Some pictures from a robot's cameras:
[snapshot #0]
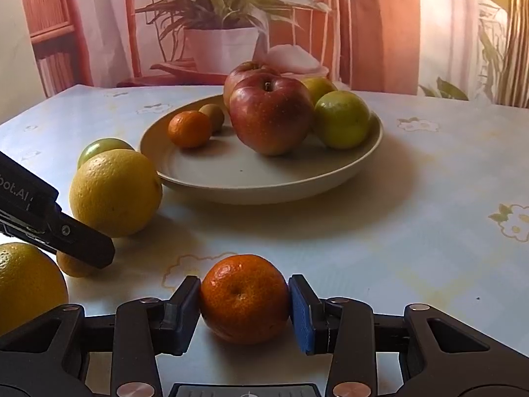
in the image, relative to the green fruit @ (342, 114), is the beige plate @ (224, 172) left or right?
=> Left
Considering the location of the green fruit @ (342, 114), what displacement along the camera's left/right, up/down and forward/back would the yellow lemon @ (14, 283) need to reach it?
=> Right: 170 mm, up: 99 mm, forward: 138 mm
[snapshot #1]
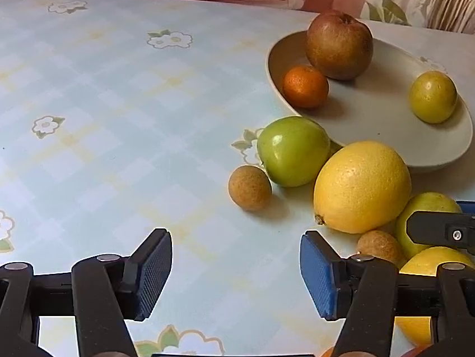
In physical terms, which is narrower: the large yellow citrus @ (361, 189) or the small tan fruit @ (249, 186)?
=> The small tan fruit
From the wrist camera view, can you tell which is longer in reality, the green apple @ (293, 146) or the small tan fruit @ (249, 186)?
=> The green apple
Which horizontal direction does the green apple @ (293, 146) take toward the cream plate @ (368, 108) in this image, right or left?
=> Right
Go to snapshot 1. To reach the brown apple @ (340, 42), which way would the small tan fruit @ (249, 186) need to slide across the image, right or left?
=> Right
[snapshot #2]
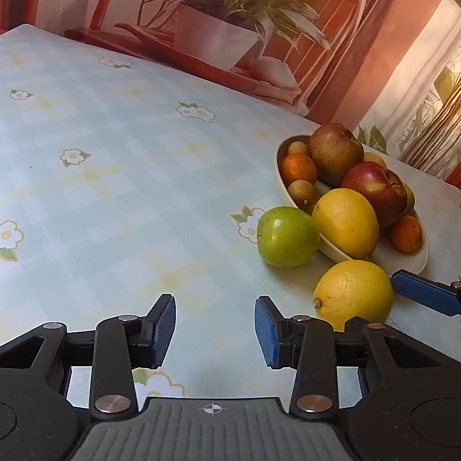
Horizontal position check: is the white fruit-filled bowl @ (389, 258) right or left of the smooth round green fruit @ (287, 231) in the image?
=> Right
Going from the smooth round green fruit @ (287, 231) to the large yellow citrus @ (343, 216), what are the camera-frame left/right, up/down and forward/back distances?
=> Right: 51 mm, up: 11 mm, forward: 21 mm
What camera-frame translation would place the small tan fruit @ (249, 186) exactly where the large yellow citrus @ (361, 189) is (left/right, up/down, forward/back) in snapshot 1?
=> Right: 64 mm, down: 0 mm, back: 20 mm
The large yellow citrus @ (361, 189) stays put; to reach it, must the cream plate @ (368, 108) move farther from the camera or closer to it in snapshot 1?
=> Closer
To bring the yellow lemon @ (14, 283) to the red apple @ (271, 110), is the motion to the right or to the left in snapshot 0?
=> Right
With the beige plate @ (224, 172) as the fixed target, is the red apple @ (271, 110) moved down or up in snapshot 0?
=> Down
